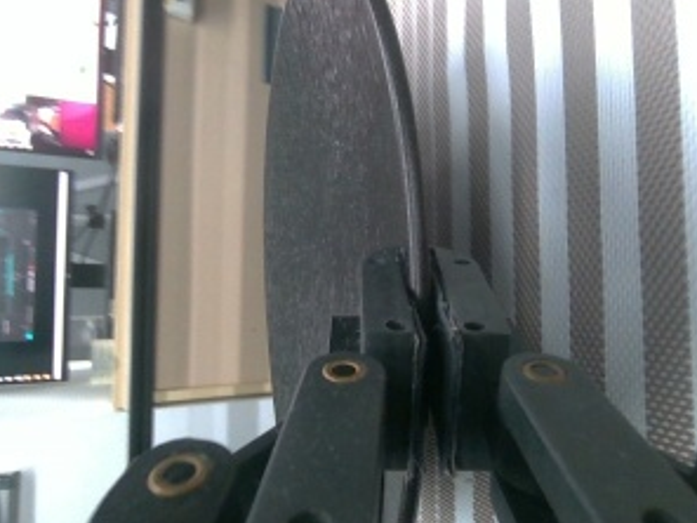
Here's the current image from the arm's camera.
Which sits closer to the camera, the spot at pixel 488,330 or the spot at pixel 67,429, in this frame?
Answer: The nearer one is the spot at pixel 488,330.
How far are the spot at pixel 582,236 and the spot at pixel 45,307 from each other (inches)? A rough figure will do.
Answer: 63 inches
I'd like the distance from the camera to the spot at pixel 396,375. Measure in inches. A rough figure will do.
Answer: About 3 inches.
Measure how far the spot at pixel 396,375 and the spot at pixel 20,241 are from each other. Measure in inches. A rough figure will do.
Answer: My estimate is 64 inches.
